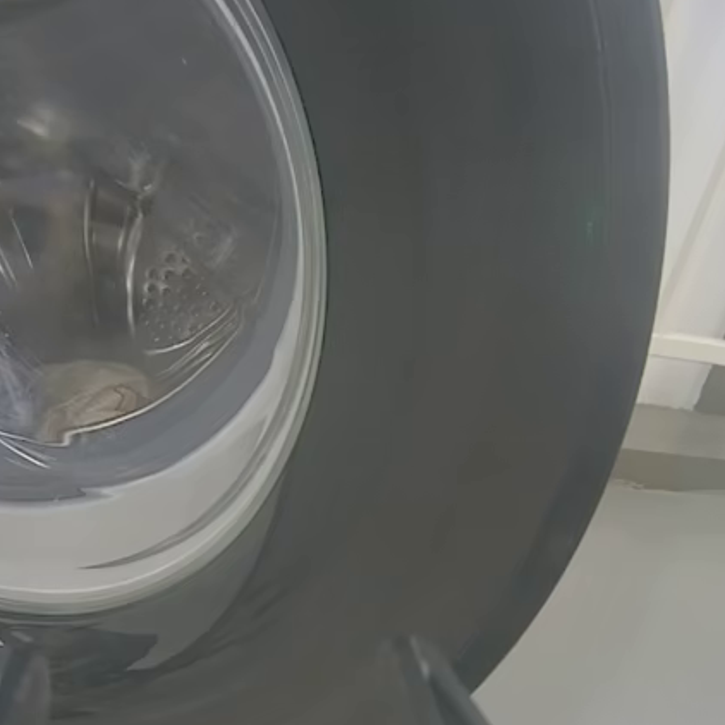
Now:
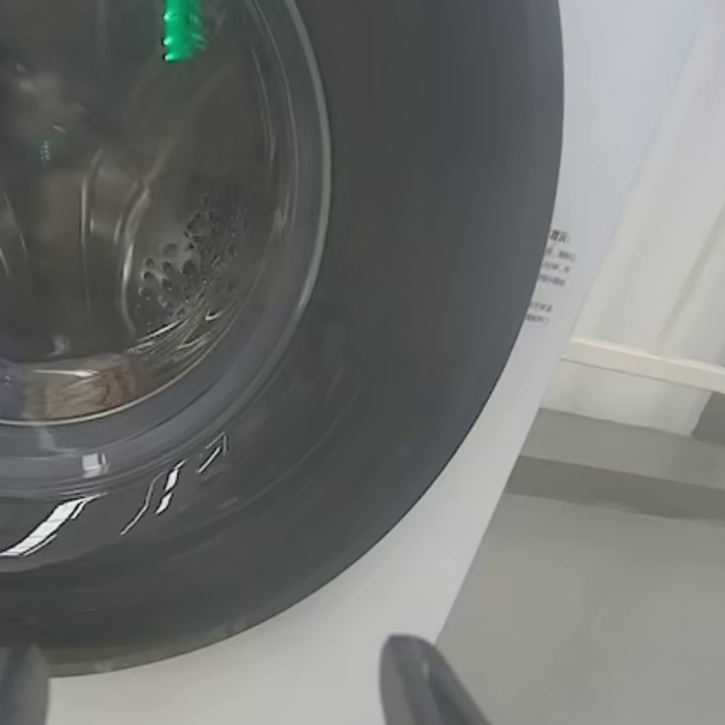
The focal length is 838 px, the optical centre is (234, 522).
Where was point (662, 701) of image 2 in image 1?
[677, 668]
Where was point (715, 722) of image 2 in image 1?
out of view
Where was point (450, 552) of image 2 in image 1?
hidden
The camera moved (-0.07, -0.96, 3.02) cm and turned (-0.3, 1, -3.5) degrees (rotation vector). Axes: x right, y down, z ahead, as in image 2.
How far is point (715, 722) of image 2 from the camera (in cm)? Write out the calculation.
Same point in image 1: out of view, so can't triangulate
Depth by eye ≈ 95.5 cm
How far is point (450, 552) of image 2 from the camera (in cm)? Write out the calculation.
Same point in image 1: hidden, so can't triangulate
Depth by eye ≈ 49.4 cm
